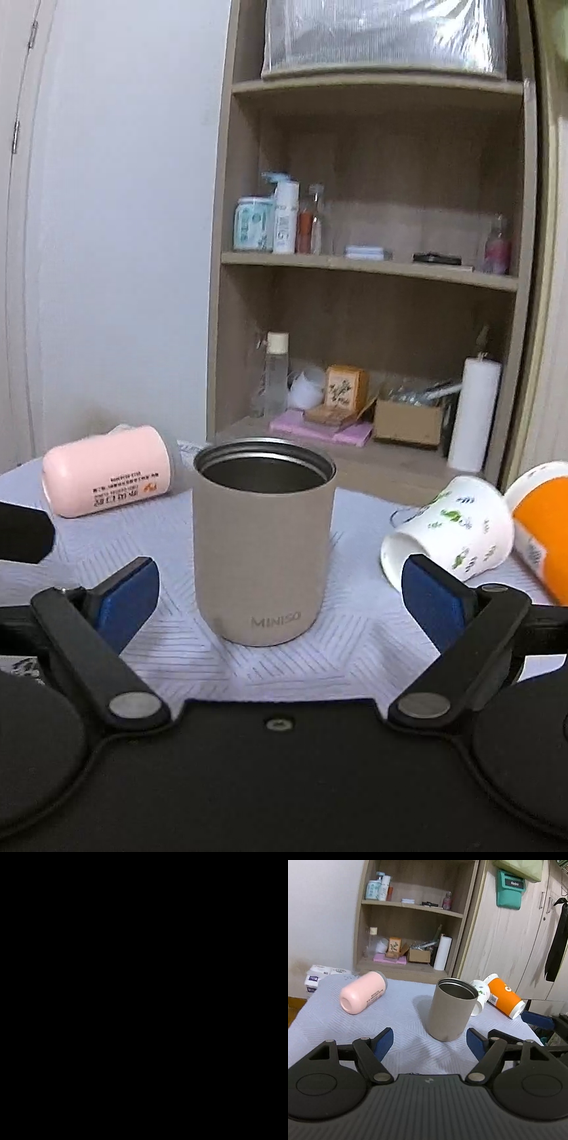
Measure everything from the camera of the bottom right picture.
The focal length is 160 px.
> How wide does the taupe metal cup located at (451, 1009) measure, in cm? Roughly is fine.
7 cm.
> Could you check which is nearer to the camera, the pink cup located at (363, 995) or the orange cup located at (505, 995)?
The pink cup.
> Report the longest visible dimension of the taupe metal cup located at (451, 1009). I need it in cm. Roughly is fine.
12 cm.
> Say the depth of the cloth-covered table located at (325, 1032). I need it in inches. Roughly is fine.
10 in.
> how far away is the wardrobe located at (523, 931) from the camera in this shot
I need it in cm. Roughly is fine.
66 cm.
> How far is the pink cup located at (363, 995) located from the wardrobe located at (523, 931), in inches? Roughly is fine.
30 in.
